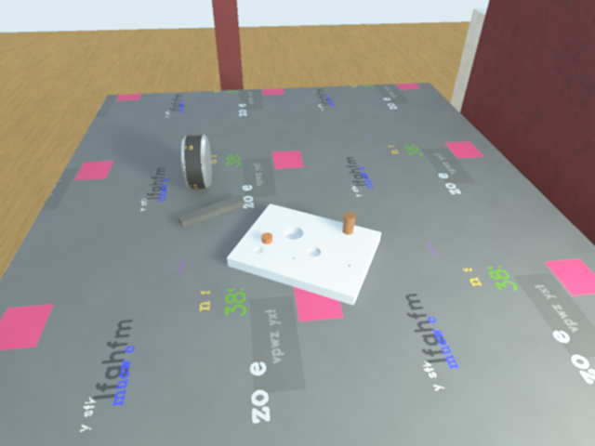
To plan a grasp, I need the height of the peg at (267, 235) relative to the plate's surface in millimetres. 8mm
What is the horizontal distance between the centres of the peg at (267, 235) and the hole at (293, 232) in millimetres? 39mm
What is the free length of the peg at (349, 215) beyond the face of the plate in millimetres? 29mm
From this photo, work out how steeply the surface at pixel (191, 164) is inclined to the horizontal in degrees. 65°
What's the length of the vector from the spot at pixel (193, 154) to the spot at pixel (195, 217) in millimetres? 97mm
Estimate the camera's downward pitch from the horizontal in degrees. 38°
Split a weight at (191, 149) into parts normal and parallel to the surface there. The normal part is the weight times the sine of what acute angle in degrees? 58°
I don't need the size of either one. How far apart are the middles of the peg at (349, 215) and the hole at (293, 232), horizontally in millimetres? 75mm
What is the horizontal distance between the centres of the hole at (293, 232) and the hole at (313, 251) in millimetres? 47mm
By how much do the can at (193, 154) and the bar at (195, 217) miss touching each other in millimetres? 38mm
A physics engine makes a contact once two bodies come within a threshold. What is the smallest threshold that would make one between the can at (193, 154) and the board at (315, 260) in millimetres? 107mm
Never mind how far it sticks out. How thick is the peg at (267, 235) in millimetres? 16mm
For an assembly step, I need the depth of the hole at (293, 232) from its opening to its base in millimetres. 13mm
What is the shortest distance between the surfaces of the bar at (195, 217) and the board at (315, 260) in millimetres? 44mm
